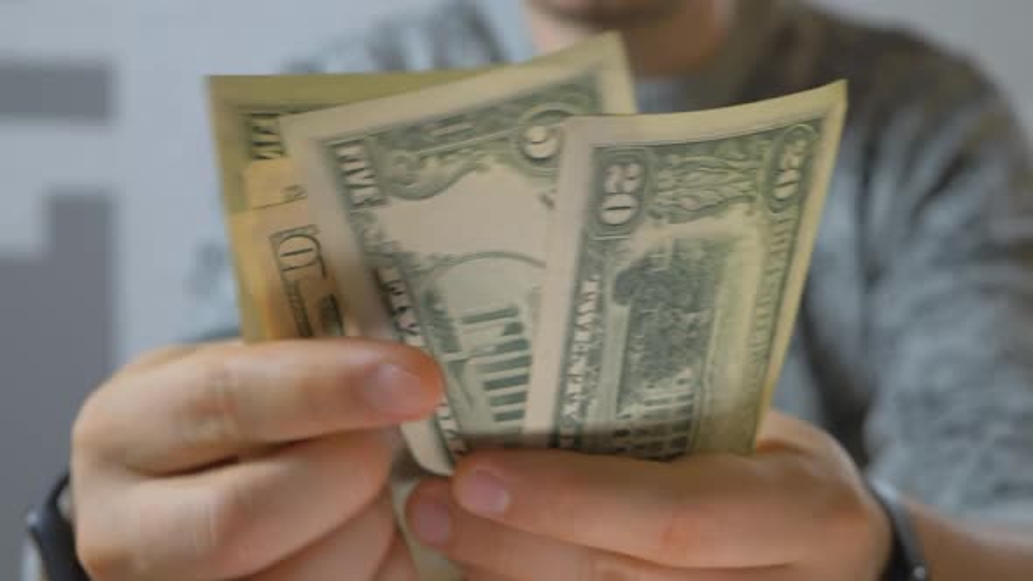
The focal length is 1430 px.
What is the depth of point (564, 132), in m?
0.29
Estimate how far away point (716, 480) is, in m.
0.32
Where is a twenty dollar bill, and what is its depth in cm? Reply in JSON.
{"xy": [680, 273], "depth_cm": 31.6}
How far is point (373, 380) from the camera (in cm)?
29.3
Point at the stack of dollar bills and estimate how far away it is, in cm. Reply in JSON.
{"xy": [531, 245], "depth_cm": 30.7}
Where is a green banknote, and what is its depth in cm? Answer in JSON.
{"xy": [454, 224], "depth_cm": 30.2}
